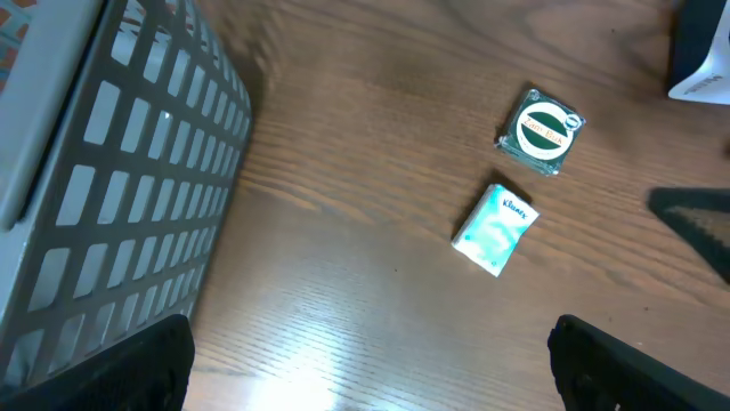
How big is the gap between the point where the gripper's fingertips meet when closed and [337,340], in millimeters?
302

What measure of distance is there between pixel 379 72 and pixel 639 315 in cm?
36.5

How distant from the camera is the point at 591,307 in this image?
0.374 m

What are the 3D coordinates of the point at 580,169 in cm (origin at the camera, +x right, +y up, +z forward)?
(21.8, 3.8, 38.0)

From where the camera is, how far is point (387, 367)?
0.376 m

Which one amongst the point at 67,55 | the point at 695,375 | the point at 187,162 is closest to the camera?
the point at 67,55

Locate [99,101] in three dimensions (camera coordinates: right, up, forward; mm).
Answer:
(-118, 46, 161)

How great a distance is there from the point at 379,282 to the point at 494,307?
4.72 inches

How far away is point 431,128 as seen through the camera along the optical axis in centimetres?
38.5

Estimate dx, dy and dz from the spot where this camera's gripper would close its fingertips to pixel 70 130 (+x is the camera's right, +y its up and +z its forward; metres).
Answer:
(-0.112, 0.062, 0.044)

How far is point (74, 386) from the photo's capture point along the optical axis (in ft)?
0.211

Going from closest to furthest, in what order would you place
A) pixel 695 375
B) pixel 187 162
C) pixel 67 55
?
pixel 67 55
pixel 187 162
pixel 695 375

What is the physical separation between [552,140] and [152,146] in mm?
338

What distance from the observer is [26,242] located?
0.134 m

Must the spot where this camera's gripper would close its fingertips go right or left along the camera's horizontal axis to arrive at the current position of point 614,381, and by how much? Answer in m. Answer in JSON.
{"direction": "right", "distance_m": 0.046}

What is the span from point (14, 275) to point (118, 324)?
97mm

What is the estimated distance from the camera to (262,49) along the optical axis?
0.392m

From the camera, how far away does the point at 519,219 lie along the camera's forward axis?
13.73 inches

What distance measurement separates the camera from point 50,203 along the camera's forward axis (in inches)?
5.50

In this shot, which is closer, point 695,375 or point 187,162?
point 187,162

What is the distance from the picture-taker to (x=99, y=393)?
68mm

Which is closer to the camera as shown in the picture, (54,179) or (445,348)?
(54,179)

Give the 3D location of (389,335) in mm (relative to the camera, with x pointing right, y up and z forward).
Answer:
(22, -131, 377)

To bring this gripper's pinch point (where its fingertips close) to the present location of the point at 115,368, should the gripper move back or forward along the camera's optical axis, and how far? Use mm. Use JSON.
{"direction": "back", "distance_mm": 23}

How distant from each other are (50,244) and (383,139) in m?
0.291

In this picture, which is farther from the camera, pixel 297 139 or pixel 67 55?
pixel 297 139

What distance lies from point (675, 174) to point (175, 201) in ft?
1.531
